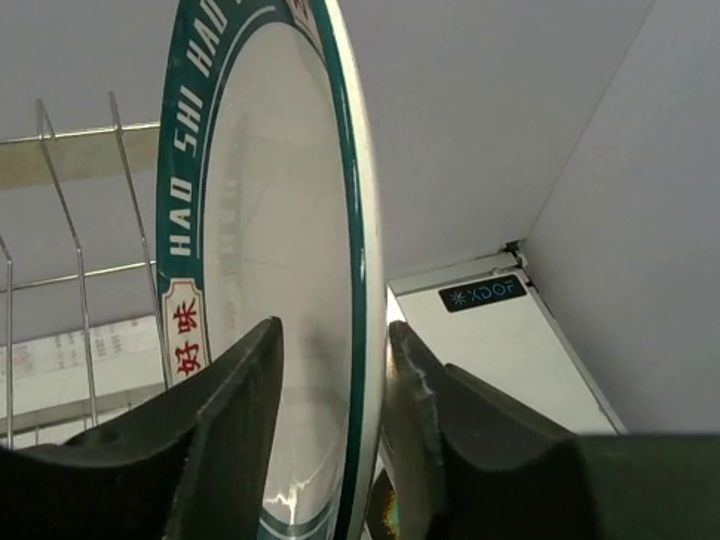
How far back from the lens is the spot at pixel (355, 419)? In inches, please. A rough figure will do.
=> 4 inches
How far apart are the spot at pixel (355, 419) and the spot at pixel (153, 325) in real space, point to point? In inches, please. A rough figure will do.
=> 22 inches
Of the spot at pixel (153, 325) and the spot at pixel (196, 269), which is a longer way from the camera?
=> the spot at pixel (153, 325)
